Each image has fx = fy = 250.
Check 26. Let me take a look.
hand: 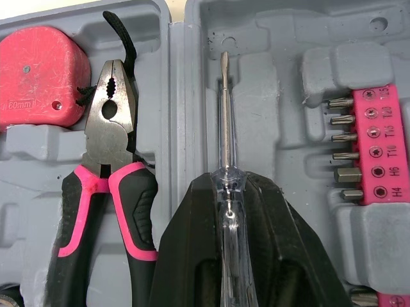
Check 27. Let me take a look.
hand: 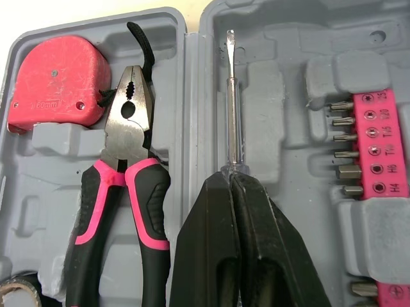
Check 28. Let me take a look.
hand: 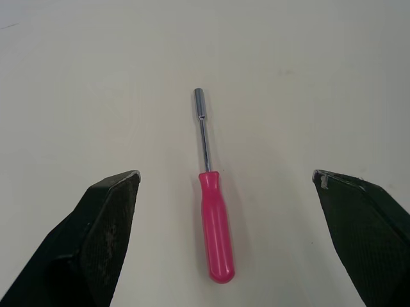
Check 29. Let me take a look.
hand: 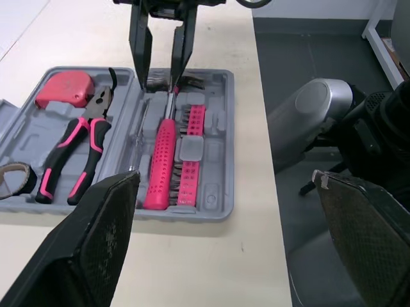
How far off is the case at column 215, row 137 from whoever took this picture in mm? About 274 mm.
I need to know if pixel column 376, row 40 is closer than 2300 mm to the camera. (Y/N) Y.
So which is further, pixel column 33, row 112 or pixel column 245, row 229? Pixel column 33, row 112.
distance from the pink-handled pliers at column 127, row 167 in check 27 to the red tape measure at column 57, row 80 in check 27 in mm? About 72 mm.
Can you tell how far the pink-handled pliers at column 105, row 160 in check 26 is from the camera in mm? About 121 mm.
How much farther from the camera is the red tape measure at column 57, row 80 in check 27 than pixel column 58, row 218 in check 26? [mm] 26 mm.
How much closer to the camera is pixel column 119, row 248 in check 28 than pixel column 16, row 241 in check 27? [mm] 63 mm.
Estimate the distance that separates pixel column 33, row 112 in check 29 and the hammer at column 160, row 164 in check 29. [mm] About 180 mm.
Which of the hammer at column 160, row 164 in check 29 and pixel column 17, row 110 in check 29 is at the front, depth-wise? The hammer at column 160, row 164 in check 29.
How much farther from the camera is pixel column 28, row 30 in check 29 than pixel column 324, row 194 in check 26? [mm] 322 mm.
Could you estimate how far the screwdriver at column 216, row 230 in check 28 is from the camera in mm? About 191 mm.
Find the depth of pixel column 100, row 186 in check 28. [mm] About 75 mm.
